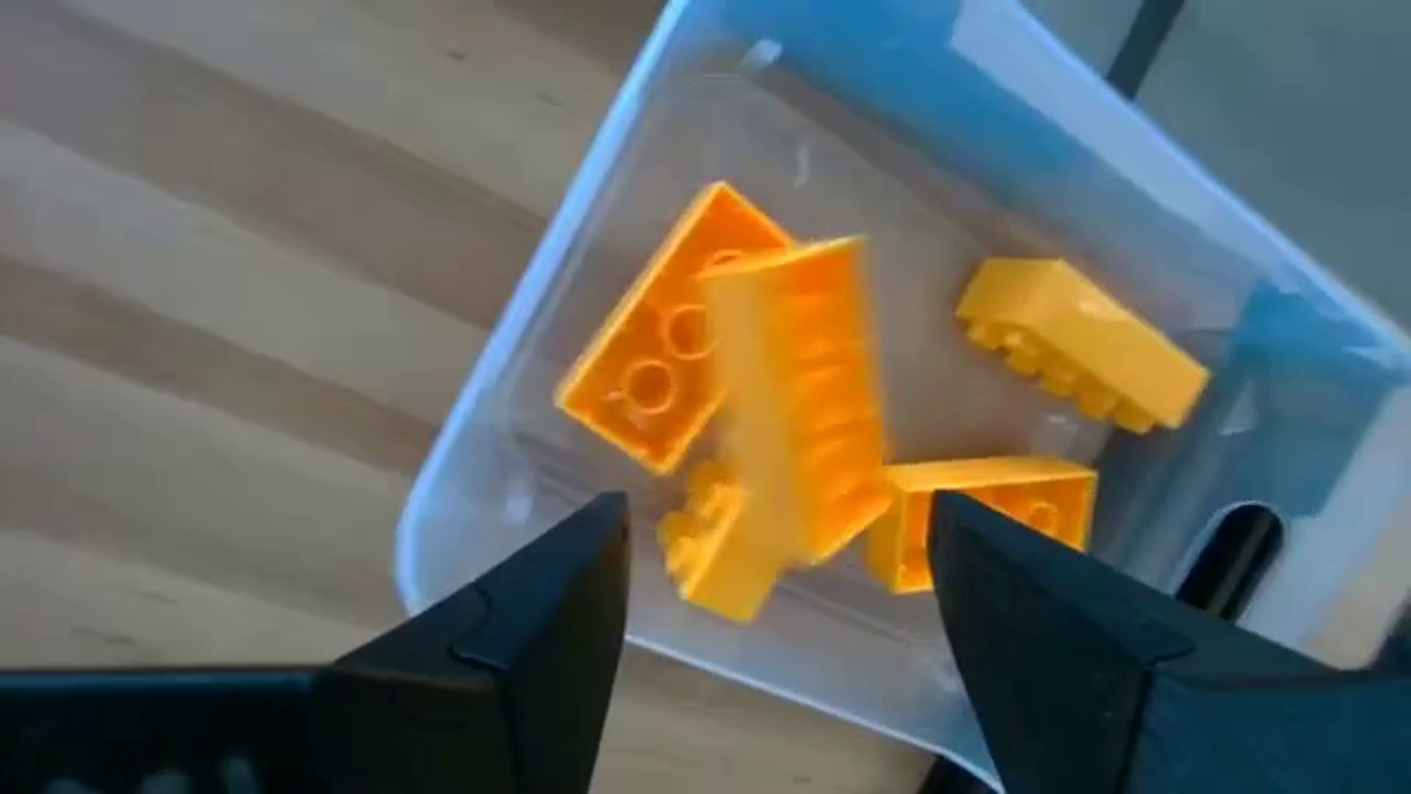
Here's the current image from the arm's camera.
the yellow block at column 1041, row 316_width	0.03 m
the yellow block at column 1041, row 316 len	0.07 m
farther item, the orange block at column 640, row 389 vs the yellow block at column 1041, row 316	The yellow block
